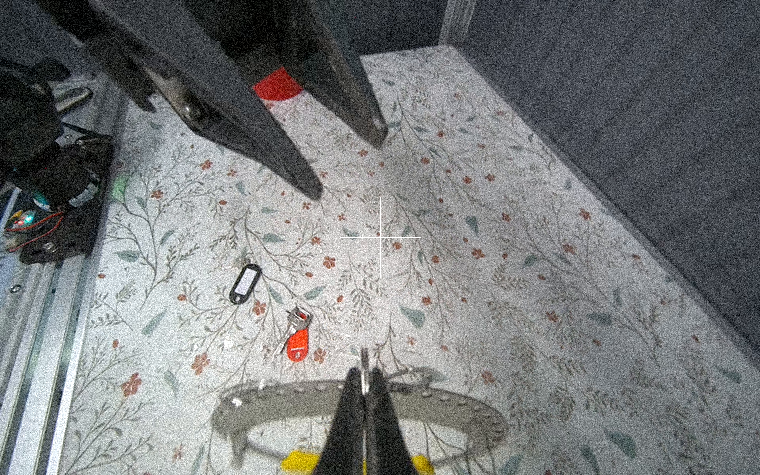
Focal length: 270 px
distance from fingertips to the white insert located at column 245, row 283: 26.9 cm
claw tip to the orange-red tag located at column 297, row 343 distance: 22.0 cm
